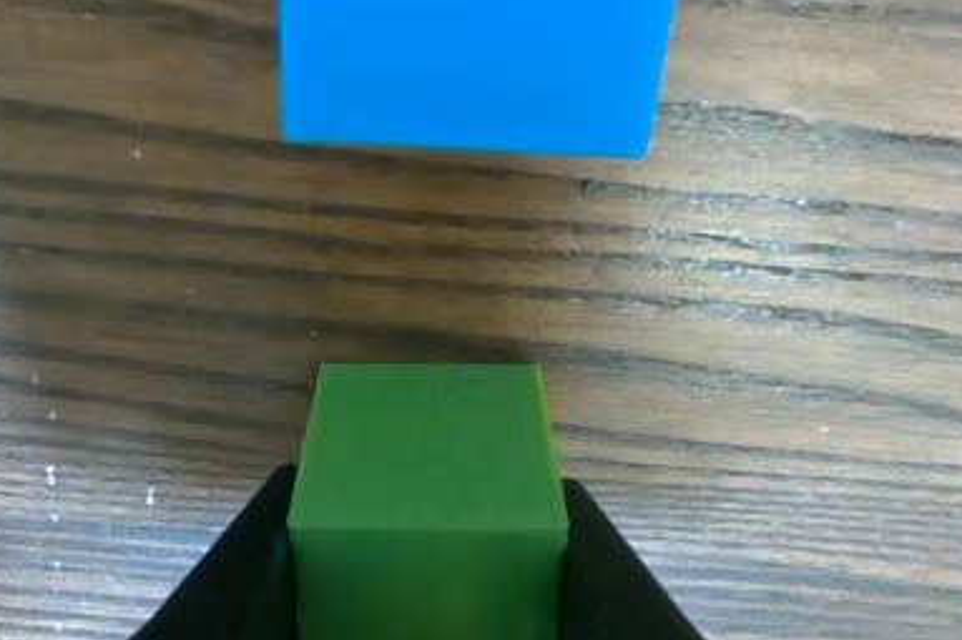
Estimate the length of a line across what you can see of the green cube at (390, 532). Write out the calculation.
Physical size ≈ 2.5 cm
Opposite edges: (292, 532), (566, 532)
Apparent size = 566 − 292 = 274 px
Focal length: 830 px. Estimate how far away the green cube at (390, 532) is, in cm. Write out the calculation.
Distance from the camera = focal length × physical size / apparent size = 830 × 2.5 / 274 = 7.6 cm
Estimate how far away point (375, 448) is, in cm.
8.5
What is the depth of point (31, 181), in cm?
9.0
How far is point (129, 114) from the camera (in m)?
0.09
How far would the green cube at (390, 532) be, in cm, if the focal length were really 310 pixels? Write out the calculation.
Distance from the camera = focal length × physical size / apparent size = 310 × 2.5 / 274 = 2.8 cm
